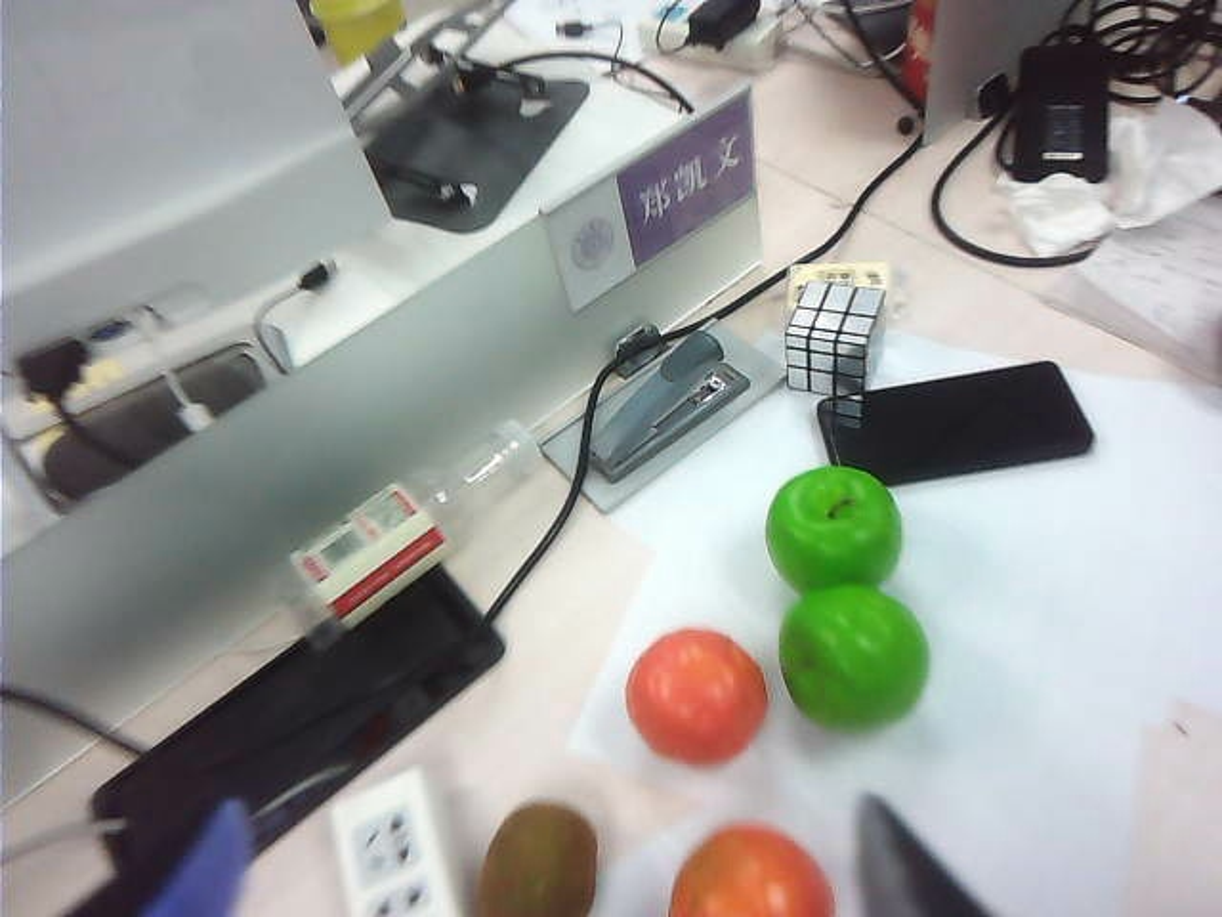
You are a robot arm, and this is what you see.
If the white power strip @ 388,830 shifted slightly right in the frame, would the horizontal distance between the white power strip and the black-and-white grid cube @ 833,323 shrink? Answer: yes
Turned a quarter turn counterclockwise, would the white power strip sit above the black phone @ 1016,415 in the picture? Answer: no
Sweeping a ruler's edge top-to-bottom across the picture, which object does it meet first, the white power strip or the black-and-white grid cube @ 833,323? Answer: the black-and-white grid cube
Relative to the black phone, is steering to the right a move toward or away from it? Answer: toward
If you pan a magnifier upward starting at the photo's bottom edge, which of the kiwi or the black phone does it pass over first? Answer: the kiwi
